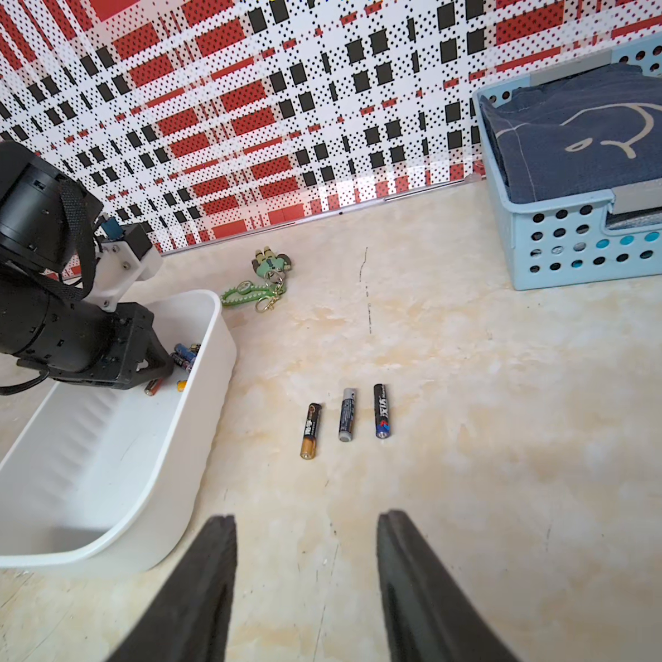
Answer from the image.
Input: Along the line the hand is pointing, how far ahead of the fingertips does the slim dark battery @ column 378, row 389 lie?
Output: 0.188 m
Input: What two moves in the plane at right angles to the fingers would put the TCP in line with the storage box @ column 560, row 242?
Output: 0.198 m right, 0.014 m up
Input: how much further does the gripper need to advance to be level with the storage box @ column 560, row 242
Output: 0.228 m
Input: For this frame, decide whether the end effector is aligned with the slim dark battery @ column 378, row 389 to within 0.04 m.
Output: Nope
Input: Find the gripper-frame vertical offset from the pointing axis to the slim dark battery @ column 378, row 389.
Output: 0.086 m down
